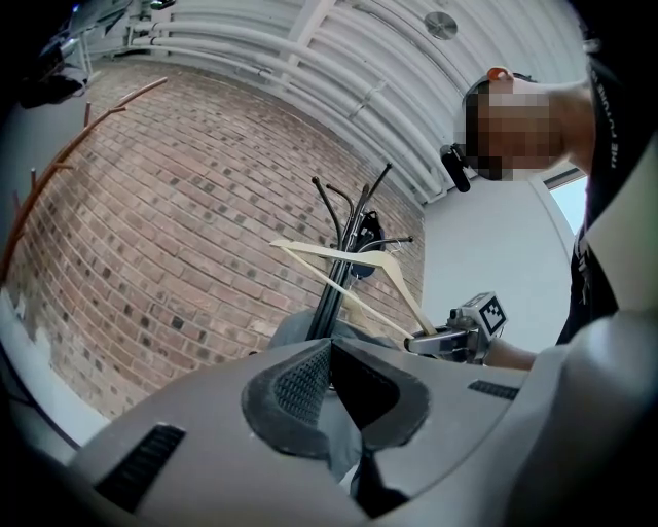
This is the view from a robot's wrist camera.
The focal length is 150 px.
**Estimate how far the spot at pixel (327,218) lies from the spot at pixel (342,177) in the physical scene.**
38 cm

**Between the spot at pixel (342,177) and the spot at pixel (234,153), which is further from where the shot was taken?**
the spot at pixel (342,177)

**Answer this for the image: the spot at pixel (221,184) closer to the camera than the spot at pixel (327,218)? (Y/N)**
Y

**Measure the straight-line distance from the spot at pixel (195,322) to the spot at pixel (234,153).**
79 cm

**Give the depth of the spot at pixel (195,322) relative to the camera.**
43 cm

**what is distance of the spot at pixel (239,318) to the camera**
51 cm

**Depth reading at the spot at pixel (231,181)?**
60 cm

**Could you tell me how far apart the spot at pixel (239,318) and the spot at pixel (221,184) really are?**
58 cm

